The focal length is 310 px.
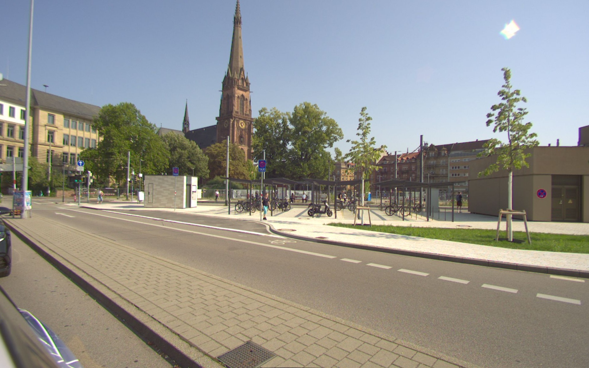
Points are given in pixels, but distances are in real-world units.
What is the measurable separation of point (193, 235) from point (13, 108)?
3115 inches

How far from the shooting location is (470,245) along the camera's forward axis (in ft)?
30.8

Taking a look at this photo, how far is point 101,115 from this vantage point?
6735 centimetres

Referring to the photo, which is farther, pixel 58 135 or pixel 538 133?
pixel 58 135

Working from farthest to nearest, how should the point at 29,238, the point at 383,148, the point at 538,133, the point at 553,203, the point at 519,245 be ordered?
1. the point at 553,203
2. the point at 383,148
3. the point at 538,133
4. the point at 519,245
5. the point at 29,238

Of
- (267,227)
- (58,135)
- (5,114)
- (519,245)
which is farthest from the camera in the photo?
(58,135)

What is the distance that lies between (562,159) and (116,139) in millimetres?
71709

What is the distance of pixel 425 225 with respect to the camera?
17.6 meters

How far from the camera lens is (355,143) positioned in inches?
609

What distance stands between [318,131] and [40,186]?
5729 centimetres

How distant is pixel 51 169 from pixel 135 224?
74.2 m

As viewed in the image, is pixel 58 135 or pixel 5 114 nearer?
pixel 5 114

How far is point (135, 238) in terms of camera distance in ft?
30.9

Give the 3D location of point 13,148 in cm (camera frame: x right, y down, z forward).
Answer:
(-5878, -717, 6514)

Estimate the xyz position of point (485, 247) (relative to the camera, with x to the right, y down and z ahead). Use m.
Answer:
(5.83, 1.86, 9.13)

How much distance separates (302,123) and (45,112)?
58999mm

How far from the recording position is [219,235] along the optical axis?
1094 centimetres

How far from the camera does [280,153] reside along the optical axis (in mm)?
68674

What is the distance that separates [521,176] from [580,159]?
9.88ft

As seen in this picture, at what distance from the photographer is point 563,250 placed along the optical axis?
337 inches

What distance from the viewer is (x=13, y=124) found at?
6502 cm

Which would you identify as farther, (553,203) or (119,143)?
(119,143)

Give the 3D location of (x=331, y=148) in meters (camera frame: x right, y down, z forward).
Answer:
(8.85, -7.21, 65.50)
